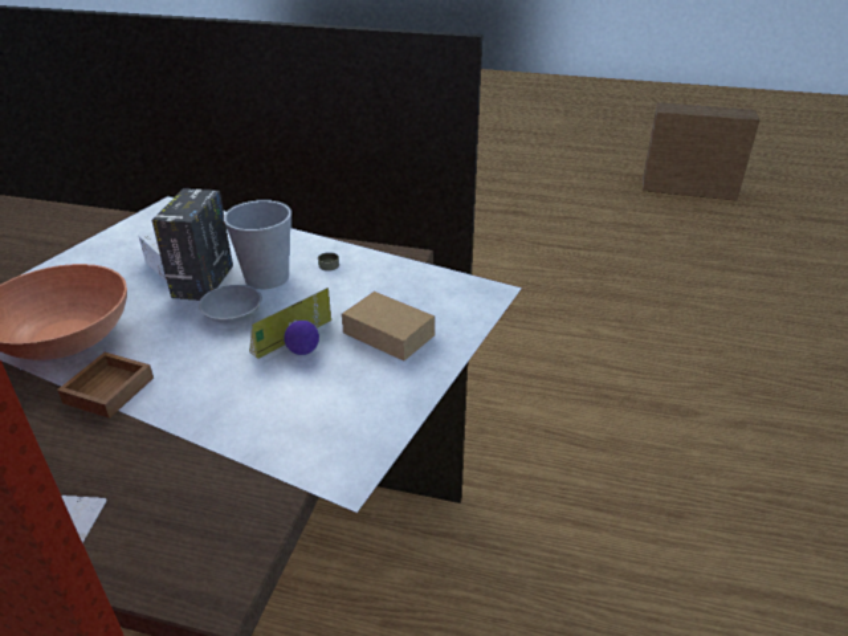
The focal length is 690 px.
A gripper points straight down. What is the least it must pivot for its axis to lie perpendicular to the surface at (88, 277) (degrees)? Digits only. 68
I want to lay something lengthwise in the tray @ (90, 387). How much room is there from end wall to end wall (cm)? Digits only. 6
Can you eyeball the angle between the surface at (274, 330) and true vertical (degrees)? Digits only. 0
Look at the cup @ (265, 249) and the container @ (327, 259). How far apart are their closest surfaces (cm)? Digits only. 4
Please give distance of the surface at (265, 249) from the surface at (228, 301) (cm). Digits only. 9
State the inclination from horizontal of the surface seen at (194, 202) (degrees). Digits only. 0
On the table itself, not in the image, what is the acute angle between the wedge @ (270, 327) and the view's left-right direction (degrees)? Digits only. 45
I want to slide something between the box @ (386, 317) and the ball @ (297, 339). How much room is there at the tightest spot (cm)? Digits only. 4
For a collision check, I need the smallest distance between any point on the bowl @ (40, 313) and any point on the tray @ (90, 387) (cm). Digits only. 2
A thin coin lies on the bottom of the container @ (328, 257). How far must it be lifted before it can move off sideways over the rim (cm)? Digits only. 1
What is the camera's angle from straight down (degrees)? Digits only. 55
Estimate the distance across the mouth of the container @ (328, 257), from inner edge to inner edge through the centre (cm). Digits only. 3
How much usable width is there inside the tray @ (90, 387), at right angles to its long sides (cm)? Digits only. 6
